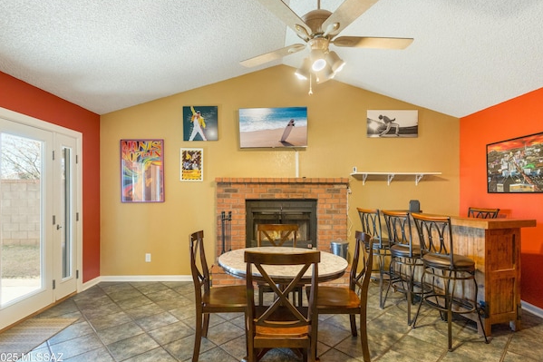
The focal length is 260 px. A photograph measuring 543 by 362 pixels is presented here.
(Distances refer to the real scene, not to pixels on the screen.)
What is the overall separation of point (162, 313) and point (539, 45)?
443 cm

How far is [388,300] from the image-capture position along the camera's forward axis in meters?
3.12

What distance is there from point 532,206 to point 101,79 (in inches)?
198

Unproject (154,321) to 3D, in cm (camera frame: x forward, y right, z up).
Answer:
(265, -117, -141)

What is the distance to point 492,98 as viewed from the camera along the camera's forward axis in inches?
126

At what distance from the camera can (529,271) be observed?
9.30 ft

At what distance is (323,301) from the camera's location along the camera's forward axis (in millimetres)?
2046

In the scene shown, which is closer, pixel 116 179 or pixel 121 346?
pixel 121 346

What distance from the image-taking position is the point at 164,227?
3.92m

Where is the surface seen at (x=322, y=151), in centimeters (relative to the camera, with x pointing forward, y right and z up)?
(396, 77, 44)

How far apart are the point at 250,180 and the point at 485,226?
269 cm

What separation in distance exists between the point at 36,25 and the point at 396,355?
390 centimetres

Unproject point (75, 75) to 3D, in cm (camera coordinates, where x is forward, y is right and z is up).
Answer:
(288, -212, 114)

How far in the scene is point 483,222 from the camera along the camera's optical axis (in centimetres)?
229

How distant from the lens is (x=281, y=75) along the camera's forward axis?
13.1ft

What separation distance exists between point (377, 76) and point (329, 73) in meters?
1.83

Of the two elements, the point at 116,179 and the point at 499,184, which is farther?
the point at 116,179

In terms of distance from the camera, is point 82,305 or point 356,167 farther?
point 356,167

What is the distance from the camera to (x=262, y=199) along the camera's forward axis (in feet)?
12.6

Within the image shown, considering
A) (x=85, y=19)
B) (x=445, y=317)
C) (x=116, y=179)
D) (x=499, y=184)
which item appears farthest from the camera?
(x=116, y=179)

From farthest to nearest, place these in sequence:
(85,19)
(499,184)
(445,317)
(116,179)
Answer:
(116,179) > (499,184) > (445,317) > (85,19)

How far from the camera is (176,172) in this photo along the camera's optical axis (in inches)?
154

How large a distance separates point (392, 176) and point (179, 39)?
3.28 m
